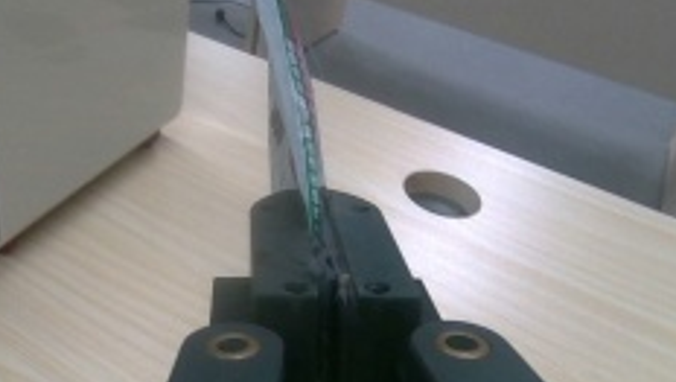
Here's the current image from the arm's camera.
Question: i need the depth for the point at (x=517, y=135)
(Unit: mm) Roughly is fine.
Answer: 1869

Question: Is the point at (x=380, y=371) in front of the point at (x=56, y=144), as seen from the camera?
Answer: yep

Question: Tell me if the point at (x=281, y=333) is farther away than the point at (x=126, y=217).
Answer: nope

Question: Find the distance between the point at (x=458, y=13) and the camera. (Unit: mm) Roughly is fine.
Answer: 1544

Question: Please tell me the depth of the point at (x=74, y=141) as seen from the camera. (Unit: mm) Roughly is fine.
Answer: 296

